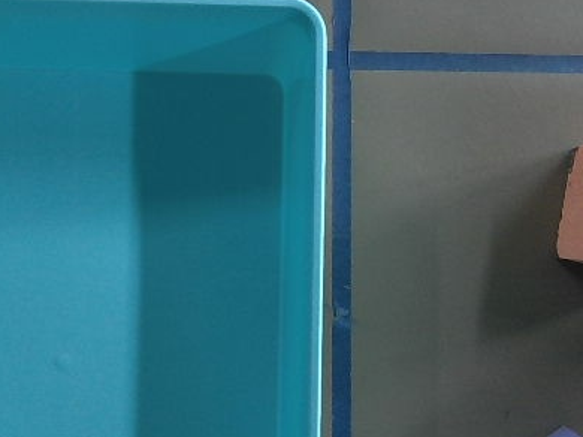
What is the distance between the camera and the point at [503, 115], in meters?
about 0.38 m
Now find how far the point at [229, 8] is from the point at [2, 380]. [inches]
about 9 in
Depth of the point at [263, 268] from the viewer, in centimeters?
about 37 cm
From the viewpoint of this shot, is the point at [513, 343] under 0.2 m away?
no
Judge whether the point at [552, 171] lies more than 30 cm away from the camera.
yes
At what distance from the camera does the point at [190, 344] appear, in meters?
about 0.37 m
